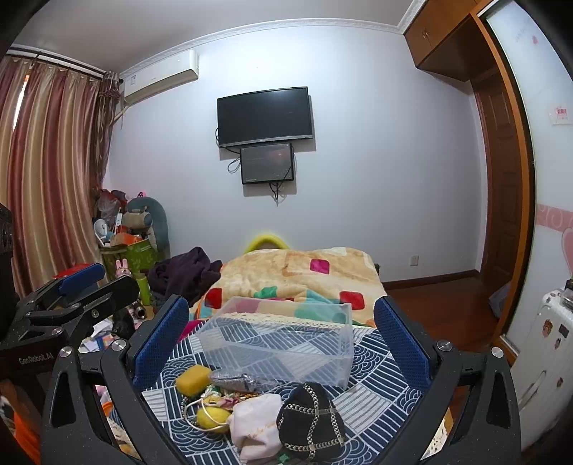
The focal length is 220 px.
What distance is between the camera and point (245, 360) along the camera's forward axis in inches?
12.23

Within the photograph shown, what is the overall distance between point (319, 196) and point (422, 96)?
1379 mm

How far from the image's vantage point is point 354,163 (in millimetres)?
1573

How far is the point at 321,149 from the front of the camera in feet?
5.169

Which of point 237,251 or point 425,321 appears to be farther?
point 237,251

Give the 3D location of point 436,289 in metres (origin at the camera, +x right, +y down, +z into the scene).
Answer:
(1.416, 0.464, 1.601)

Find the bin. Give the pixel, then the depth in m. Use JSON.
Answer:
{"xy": [279, 342], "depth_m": 0.414}

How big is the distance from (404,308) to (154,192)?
7.643 ft

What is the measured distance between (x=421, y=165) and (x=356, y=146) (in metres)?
0.606

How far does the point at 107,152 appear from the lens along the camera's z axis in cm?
166.2

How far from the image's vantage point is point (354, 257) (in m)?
0.976

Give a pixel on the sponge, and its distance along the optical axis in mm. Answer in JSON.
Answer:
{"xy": [193, 379], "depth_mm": 265}

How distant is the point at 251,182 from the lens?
5.305 feet

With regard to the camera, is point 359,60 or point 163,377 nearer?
point 163,377

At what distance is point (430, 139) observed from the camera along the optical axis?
1440 millimetres

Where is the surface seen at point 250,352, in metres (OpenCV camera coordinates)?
(-0.043, 0.174, 0.301)

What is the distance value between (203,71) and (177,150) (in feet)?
2.615

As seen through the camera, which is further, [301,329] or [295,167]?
[295,167]

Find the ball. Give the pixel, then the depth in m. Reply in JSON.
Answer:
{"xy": [211, 419], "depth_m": 0.193}

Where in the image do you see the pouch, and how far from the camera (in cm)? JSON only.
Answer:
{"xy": [232, 381], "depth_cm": 26.1}

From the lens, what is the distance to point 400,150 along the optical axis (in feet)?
4.923

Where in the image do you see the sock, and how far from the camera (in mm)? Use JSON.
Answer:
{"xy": [256, 423], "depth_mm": 181}
